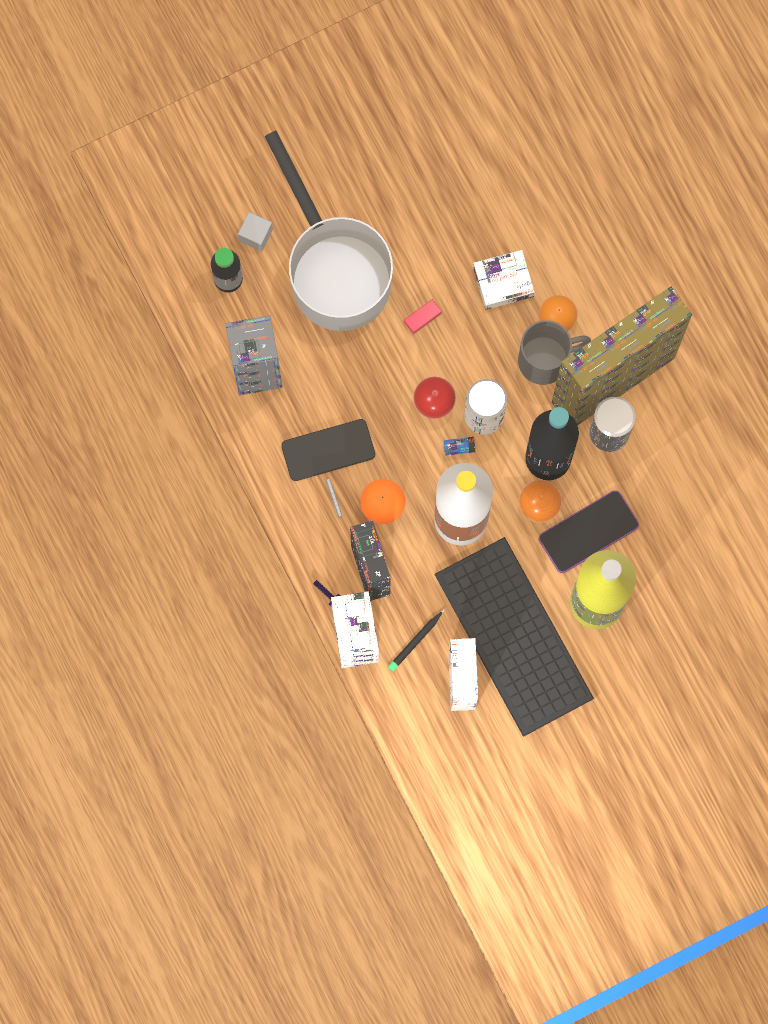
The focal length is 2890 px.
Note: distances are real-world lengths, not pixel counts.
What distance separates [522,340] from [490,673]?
1.777 feet

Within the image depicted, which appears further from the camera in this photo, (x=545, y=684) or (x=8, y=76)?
(x=8, y=76)

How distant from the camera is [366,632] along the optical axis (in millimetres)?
4553

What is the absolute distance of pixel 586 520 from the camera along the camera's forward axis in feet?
15.517

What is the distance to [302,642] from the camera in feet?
18.102

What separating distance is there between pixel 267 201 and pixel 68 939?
1.489 m

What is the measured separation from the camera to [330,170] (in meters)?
4.854

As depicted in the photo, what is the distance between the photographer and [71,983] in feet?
17.696

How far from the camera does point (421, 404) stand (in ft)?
15.491

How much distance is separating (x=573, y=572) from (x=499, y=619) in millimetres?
147

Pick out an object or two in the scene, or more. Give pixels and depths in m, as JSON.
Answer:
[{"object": "box", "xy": [370, 560], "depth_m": 4.549}]

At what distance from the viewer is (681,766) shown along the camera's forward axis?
4.660 m

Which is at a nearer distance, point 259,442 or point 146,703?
point 259,442

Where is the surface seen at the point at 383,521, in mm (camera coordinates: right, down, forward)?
(-1, 15, 4692)

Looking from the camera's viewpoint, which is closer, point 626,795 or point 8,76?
point 626,795

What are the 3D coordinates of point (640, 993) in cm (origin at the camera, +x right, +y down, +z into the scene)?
(47.8, 89.7, 539.0)

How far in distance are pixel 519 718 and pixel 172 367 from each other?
1.302 m

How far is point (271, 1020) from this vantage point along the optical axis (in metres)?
5.381
